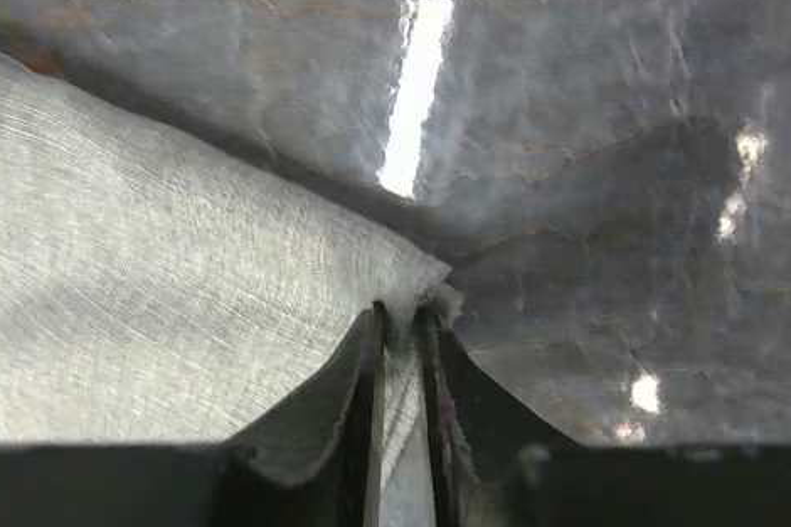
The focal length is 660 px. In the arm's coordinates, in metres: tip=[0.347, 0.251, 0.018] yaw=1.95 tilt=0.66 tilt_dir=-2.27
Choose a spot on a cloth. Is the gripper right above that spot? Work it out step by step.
Cloth: pixel (95, 276)
Going straight down, the gripper lands at: (402, 327)
Gap right in the image ≈ -0.087 m
Gap up in the image ≈ 0.002 m
Image right, in the arm's axes = (cos(yaw), sin(yaw)) = (cos(1.95), sin(1.95)) = (-0.370, 0.929)
Image up, in the arm's axes = (-sin(yaw), cos(yaw)) = (-0.929, -0.370)
Move = gap right × image right + gap up × image up = -0.087 × (-0.370, 0.929) + 0.002 × (-0.929, -0.370) = (0.030, -0.082) m
Target = tip + move = (0.347, 0.251) + (0.030, -0.082) = (0.377, 0.169) m
Distance to move = √(0.030² + (-0.082)²) = 0.087 m
Lined up (within 0.02 m)? 0.087 ≥ 0.02, so no
